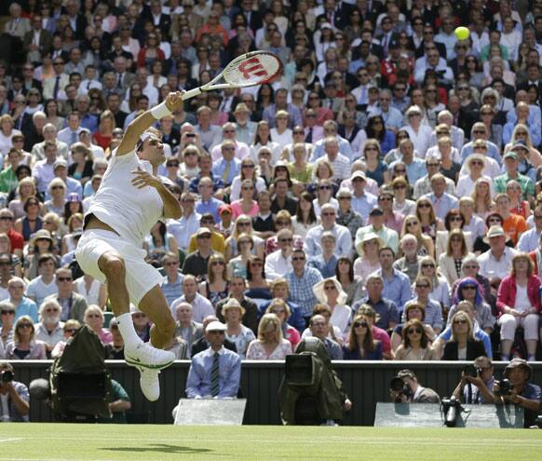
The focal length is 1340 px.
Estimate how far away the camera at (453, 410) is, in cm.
1196.9
